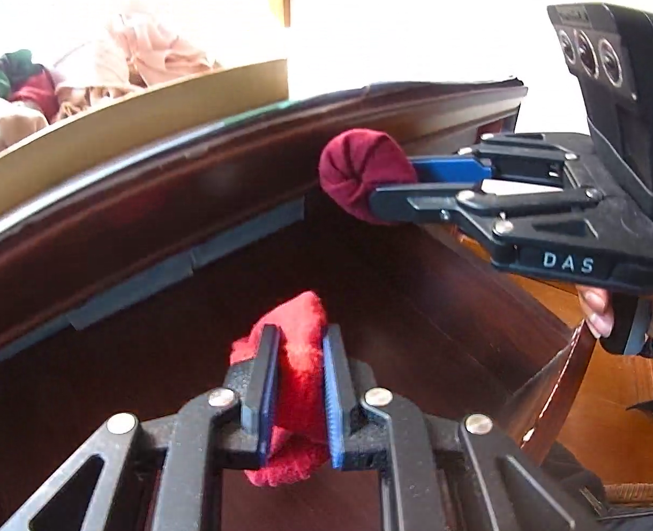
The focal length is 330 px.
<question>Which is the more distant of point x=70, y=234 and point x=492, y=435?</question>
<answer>Point x=70, y=234.</answer>
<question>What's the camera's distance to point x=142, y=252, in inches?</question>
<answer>5.9in.</answer>
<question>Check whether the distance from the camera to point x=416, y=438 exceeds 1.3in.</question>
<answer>Yes.</answer>
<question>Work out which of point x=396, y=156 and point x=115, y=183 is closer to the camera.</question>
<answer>Point x=115, y=183.</answer>
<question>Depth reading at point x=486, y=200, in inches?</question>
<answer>4.9in.</answer>
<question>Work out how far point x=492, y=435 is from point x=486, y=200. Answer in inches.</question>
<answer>3.7in.</answer>
